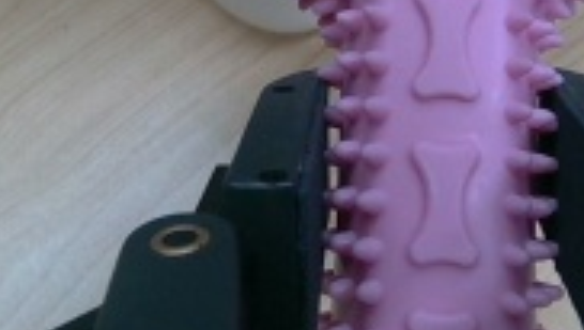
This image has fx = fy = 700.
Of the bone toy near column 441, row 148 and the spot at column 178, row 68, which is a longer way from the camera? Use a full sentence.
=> From the camera's viewpoint, the farther of the bone toy near column 441, row 148 and the spot at column 178, row 68 is the spot at column 178, row 68.
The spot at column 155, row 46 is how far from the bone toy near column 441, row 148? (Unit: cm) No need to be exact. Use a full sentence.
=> The segment joining the bone toy near column 441, row 148 and the spot at column 155, row 46 has a length of 20 centimeters.
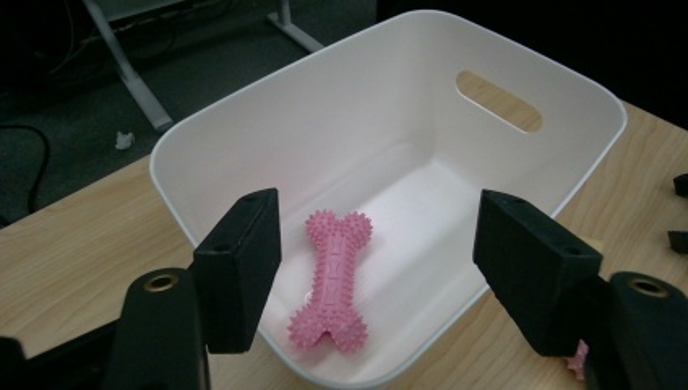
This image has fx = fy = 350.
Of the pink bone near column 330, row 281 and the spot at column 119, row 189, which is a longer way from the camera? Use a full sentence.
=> From the camera's viewpoint, the farther of the pink bone near column 330, row 281 and the spot at column 119, row 189 is the spot at column 119, row 189.
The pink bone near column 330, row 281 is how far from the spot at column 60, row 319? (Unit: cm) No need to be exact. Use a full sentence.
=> The segment joining the spot at column 60, row 319 and the pink bone near column 330, row 281 has a length of 22 centimeters.
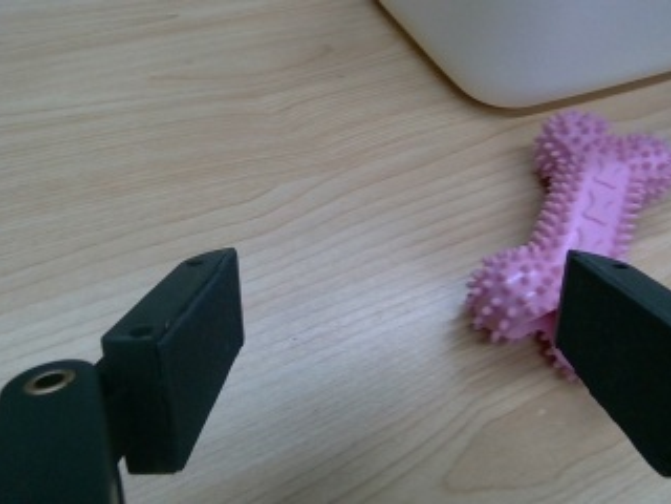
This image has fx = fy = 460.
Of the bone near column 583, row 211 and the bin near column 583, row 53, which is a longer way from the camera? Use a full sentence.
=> From the camera's viewpoint, the farther of the bone near column 583, row 211 and the bin near column 583, row 53 is the bin.
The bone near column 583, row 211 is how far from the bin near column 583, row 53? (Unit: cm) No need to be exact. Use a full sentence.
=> The segment joining the bin near column 583, row 53 and the bone near column 583, row 211 has a length of 9 centimeters.
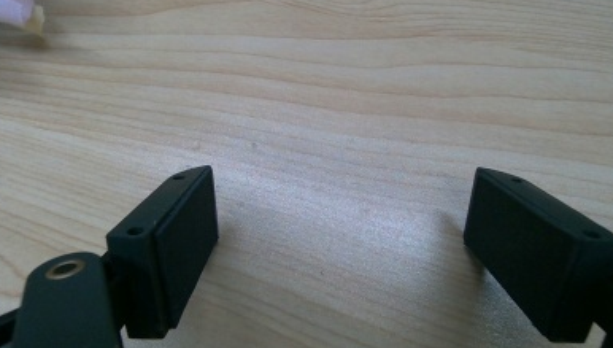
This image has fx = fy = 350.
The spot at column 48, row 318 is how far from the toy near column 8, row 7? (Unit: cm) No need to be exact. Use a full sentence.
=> The segment joining the toy near column 8, row 7 and the spot at column 48, row 318 has a length of 12 centimeters.
